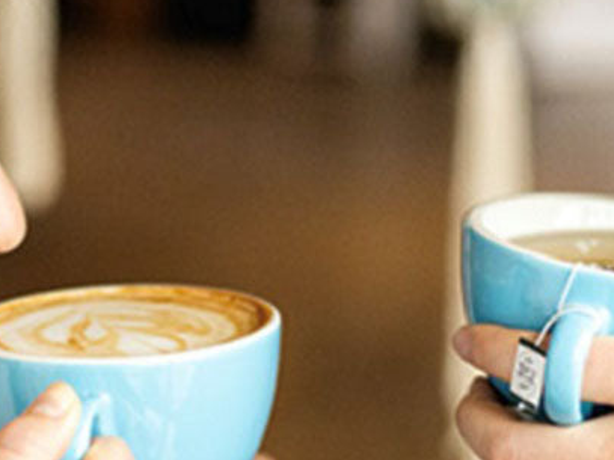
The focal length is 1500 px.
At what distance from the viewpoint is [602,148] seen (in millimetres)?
5376

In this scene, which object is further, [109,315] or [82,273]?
[82,273]

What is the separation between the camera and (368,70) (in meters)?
6.47

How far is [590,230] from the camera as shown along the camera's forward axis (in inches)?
41.9

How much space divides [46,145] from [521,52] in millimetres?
2960

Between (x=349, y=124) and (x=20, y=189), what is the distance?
2113mm

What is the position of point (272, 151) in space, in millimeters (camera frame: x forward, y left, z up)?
(5287, 122, 276)

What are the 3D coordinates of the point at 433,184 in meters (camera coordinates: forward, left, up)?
(4.87, -0.41, 0.15)

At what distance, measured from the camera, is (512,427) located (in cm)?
93

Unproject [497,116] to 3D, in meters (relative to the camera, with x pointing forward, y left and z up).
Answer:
(2.60, -0.33, 0.20)

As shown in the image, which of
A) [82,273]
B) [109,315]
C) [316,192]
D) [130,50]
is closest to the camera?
[109,315]

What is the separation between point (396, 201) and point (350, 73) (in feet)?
5.95

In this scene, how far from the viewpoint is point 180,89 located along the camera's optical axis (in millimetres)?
6162

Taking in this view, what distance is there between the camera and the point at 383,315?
3804 mm

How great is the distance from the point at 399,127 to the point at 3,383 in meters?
4.74

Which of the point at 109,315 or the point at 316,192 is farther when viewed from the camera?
the point at 316,192

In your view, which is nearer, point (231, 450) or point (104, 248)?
point (231, 450)

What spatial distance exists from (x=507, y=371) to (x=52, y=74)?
550 cm

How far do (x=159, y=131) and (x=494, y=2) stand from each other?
10.5ft

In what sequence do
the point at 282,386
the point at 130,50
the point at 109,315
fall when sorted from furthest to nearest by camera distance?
the point at 130,50 > the point at 282,386 > the point at 109,315

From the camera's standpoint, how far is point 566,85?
6.38m

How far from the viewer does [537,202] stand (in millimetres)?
1049

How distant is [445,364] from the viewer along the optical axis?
3.16 metres
